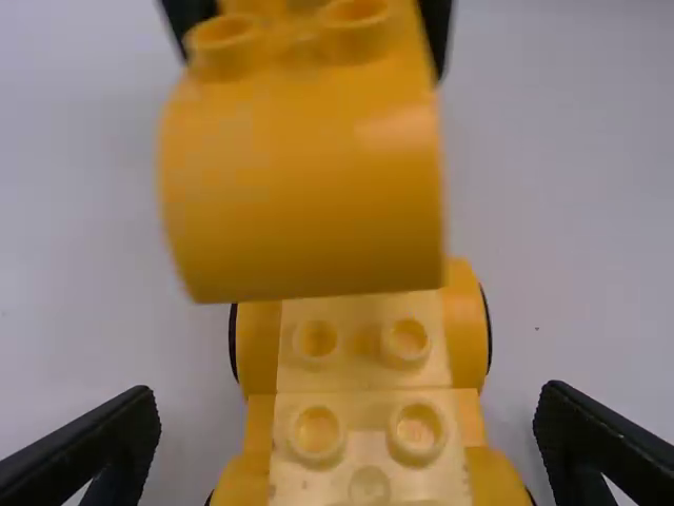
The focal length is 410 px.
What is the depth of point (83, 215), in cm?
15.5
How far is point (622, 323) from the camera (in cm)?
12.2
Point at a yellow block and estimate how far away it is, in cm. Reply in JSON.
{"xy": [300, 185], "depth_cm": 4.4}
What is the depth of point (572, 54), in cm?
22.0
